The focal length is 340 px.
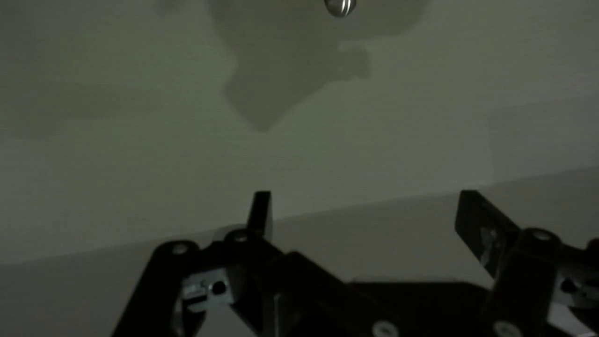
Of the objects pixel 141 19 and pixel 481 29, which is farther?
pixel 481 29

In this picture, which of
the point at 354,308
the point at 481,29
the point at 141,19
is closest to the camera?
the point at 354,308

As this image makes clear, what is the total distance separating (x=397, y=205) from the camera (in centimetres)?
46.4

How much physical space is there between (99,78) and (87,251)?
0.217 meters

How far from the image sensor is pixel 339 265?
0.463m

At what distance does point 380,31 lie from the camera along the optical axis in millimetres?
445

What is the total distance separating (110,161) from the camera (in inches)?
16.88

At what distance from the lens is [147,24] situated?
418 mm

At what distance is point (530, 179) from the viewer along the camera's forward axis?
477mm

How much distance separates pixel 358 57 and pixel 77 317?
0.493 metres

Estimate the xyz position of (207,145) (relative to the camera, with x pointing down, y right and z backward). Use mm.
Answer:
(-31, -121, -438)

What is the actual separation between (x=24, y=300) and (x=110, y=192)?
176 mm

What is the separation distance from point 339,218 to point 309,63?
0.678 feet

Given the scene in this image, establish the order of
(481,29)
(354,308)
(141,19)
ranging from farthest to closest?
(481,29) > (141,19) > (354,308)

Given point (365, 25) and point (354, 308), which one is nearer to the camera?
point (354, 308)

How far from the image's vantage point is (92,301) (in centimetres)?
44.1

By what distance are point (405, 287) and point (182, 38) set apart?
1.382ft

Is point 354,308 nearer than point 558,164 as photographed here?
Yes

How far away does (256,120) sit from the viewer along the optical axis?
1.446ft

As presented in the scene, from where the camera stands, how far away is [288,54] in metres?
0.437

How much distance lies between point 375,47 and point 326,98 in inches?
3.60

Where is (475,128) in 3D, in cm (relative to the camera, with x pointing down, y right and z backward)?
(-5.6, 23.4, -46.2)

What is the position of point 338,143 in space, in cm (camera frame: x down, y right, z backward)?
(-3.5, 4.8, -45.1)
